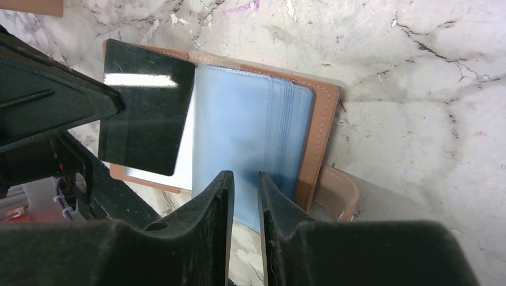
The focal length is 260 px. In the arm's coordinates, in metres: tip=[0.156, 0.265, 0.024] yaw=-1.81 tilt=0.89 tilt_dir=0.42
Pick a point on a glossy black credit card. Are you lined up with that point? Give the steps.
Glossy black credit card: at (146, 107)
Going straight down, the gripper lands at: (250, 175)
Gap right in the picture ≈ -0.067 m
Gap up in the picture ≈ 0.039 m
Picture right, in the arm's axes = (cos(yaw), sin(yaw)) = (cos(-1.81), sin(-1.81)) = (-0.237, -0.972)
Picture up, in the arm's axes = (-sin(yaw), cos(yaw)) = (0.972, -0.237)
Move = gap right × picture right + gap up × picture up = -0.067 × (-0.237, -0.972) + 0.039 × (0.972, -0.237) = (0.054, 0.056) m
Target = tip + move = (0.156, 0.265) + (0.054, 0.056) = (0.210, 0.321) m
Length of the move = √(0.054² + 0.056²) = 0.078 m
Lined up (within 0.02 m)? 0.078 ≥ 0.02, so no
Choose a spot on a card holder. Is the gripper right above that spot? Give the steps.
Card holder: at (322, 137)
Going straight down, the gripper lands at: (250, 175)
Gap right in the picture ≈ 0.041 m
Gap up in the picture ≈ 0.026 m
Picture right, in the arm's axes = (cos(yaw), sin(yaw)) = (cos(-1.81), sin(-1.81)) = (-0.237, -0.972)
Picture up, in the arm's axes = (-sin(yaw), cos(yaw)) = (0.972, -0.237)
Move = gap right × picture right + gap up × picture up = 0.041 × (-0.237, -0.972) + 0.026 × (0.972, -0.237) = (0.016, -0.046) m
Target = tip + move = (0.156, 0.265) + (0.016, -0.046) = (0.172, 0.219) m
Length of the move = √(0.016² + (-0.046)²) = 0.049 m
Lined up (within 0.02 m)? 0.049 ≥ 0.02, so no
